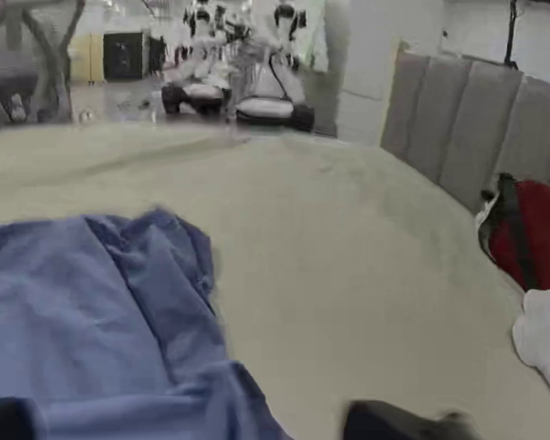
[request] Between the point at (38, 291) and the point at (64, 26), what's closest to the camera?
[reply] The point at (38, 291)
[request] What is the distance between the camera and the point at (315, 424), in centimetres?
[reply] 19.6 cm
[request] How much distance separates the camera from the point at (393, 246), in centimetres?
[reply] 45.4 cm
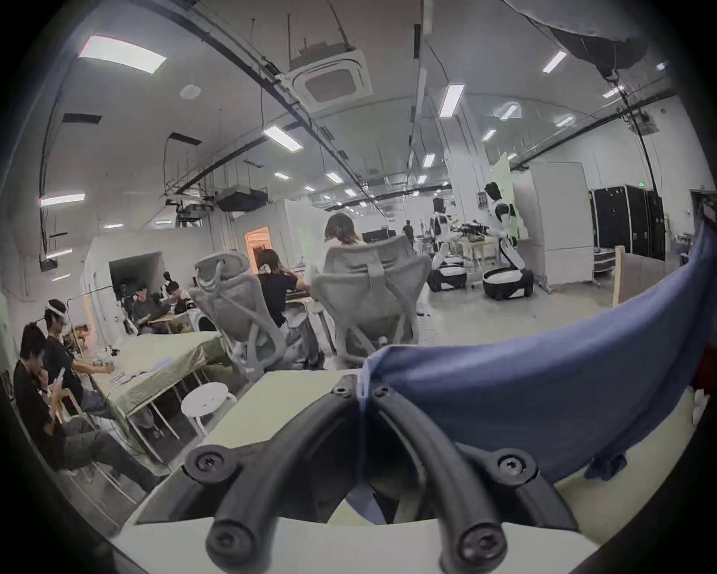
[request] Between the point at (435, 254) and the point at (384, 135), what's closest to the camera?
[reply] The point at (435, 254)
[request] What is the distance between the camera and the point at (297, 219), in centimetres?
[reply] 647.6 cm
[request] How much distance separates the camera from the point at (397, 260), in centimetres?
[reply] 82.8 cm
